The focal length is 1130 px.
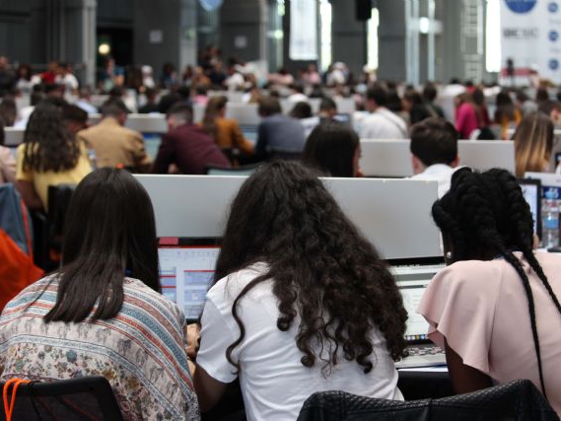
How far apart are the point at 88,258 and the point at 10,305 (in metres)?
0.22

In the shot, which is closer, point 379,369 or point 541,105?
point 379,369

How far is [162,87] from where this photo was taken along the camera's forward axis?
23.9 metres

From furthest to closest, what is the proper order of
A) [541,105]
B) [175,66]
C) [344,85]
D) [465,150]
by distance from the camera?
[175,66] > [344,85] > [541,105] > [465,150]

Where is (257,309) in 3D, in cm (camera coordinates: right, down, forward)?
(-5, 24, 274)

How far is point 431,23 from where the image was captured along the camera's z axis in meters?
40.2

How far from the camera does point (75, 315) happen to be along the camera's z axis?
8.95 ft

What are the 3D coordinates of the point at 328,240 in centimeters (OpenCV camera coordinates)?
(12, 7, 286)

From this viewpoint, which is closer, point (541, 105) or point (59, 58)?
point (541, 105)

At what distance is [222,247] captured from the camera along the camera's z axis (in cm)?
300

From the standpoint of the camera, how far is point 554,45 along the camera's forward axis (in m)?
11.1

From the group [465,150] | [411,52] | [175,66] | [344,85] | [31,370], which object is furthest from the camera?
[411,52]

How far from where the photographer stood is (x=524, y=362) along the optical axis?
2.80 m

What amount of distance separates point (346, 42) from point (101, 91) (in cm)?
1630

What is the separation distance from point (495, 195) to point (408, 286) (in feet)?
2.54

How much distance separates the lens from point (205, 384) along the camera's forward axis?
2835mm

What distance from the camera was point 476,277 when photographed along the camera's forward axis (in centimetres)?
282

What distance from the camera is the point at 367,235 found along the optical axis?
368 cm

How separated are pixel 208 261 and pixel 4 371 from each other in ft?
3.62

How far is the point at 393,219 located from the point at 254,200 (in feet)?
2.92

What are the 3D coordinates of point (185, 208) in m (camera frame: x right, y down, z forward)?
(-0.31, -0.01, 3.69)

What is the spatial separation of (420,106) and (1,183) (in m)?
6.76

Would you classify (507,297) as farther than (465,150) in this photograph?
No
